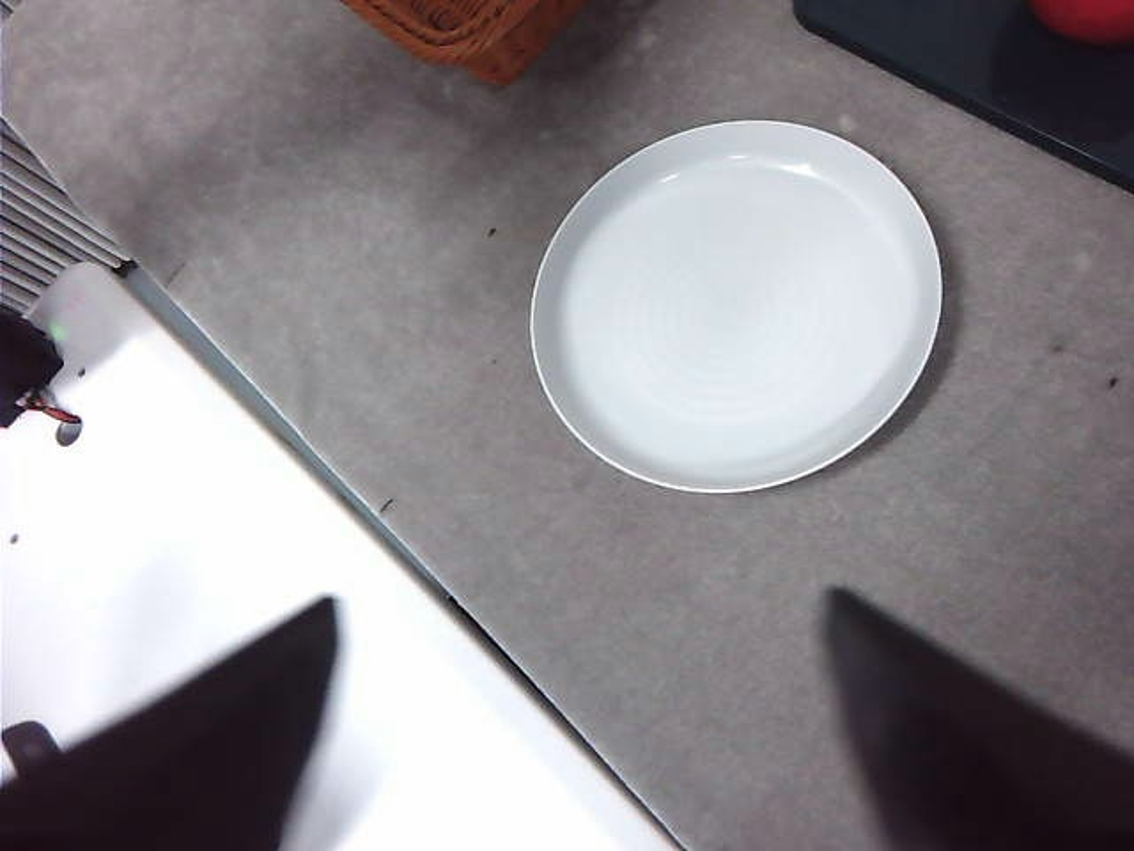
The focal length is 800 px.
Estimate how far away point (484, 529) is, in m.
0.386
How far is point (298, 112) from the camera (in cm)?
50.6
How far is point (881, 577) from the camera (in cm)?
32.8
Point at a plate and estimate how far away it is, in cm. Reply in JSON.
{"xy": [737, 296], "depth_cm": 37.9}
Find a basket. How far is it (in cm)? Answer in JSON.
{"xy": [486, 36], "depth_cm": 39.6}
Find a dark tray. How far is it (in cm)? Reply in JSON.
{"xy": [1060, 93], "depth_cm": 36.0}
